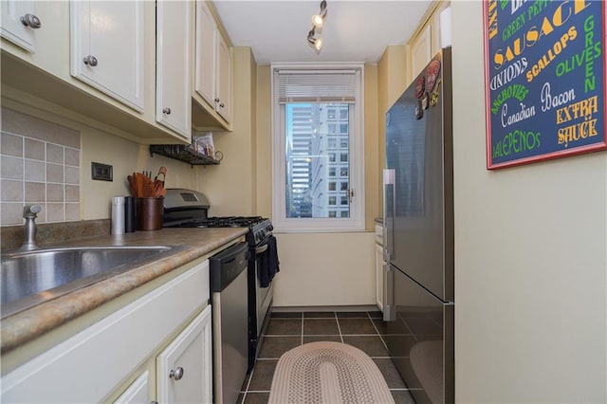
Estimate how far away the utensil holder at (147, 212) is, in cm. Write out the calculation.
Opposite edges: (149, 197), (149, 231)
Actual size parallel to the image plane ≈ 19.4 cm
Size in the image = 231 − 197 = 34 px
Focal length ≈ 270 px
Distance from the camera = focal length × actual size ÷ size in the image = 270 × 19.4 ÷ 34 = 154.1 cm
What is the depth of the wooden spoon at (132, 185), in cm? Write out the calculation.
Opposite edges: (130, 175), (134, 196)
Actual size parallel to the image plane ≈ 12.8 cm
Size in the image = √((134 − 130)² + (196 − 175)²) = 21 px
Distance from the camera = focal length × actual size ÷ size in the image = 270 × 12.8 ÷ 21 = 164.6 cm
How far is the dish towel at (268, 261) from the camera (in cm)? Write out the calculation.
Opposite edges: (267, 238), (269, 284)
Actual size parallel to the image plane ≈ 34.2 cm
Size in the image = √((269 − 267)² + (284 − 238)²) = 46 px
Distance from the camera = focal length × actual size ÷ size in the image = 270 × 34.2 ÷ 46 = 200.7 cm
